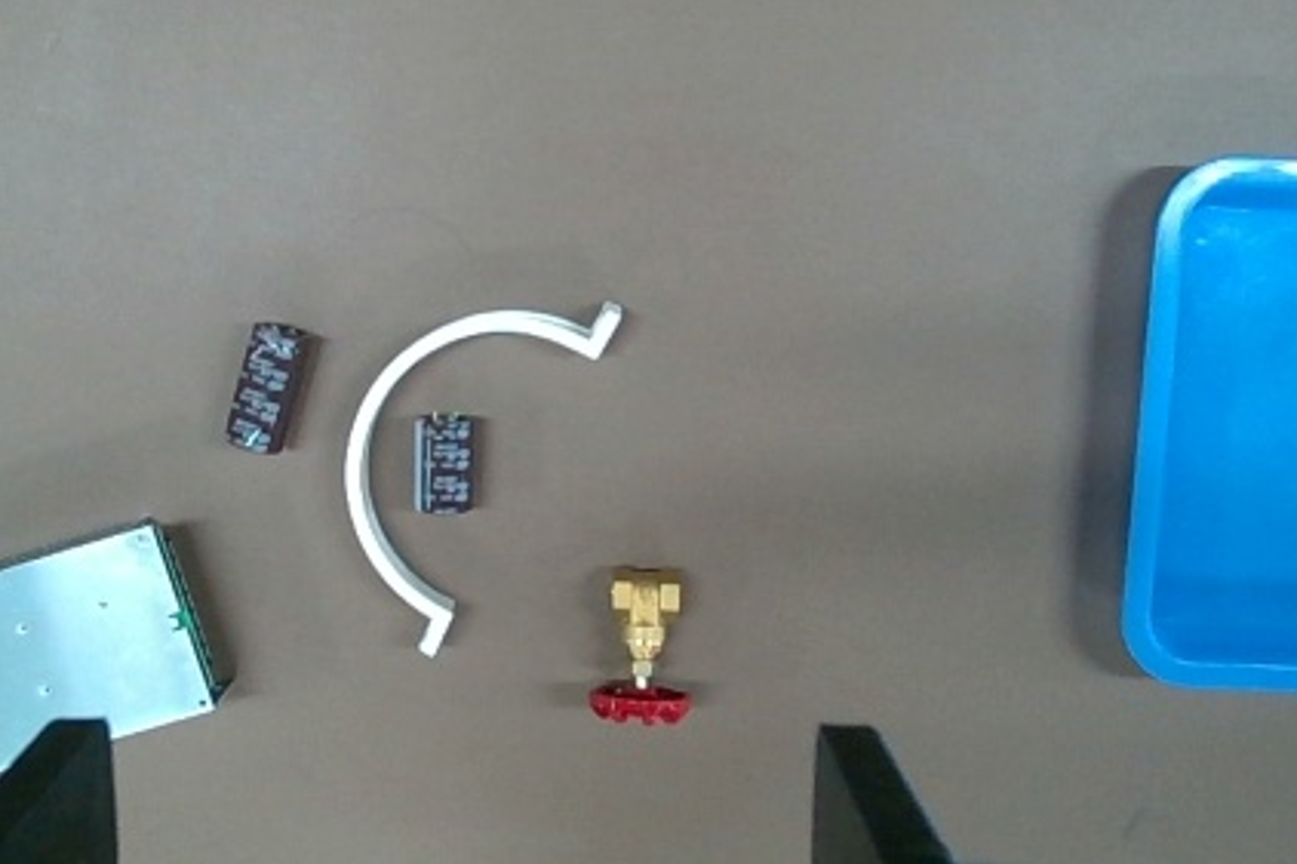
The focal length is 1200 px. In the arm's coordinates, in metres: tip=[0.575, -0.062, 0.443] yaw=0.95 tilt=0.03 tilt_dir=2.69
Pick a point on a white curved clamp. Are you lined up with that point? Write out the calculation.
White curved clamp: pixel (499, 324)
Going straight down, the gripper lands at: (524, 409)
Offset right in the image ≈ -0.011 m
Offset up in the image ≈ 0.045 m
Image right, in the arm's axes = (cos(yaw), sin(yaw)) = (cos(0.95), sin(0.95)) = (0.582, 0.813)
Image up, in the arm's axes = (-sin(yaw), cos(yaw)) = (-0.813, 0.582)
Move = offset right × image right + offset up × image up = -0.011 × (0.582, 0.813) + 0.045 × (-0.813, 0.582) = (-0.043, 0.017) m
New position = tip + move = (0.575, -0.062) + (-0.043, 0.017) = (0.532, -0.045) m
Distance to move = √((-0.043)² + 0.017²) = 0.046 m
Lined up (within 0.02 m)? 0.046 ≥ 0.02, so no
